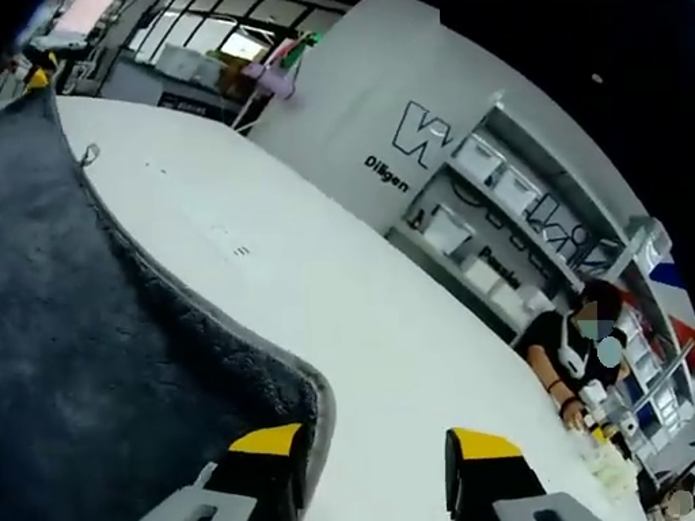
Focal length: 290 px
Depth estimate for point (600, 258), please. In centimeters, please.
The depth is 194.3 cm.
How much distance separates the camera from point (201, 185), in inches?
15.7 in from the camera.
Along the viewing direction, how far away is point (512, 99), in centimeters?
Roughly 200.2 cm.
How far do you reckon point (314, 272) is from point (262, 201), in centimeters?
Roughly 20.0 cm.
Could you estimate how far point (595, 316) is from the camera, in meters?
Estimated at 0.864 m.
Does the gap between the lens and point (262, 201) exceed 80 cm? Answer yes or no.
No.
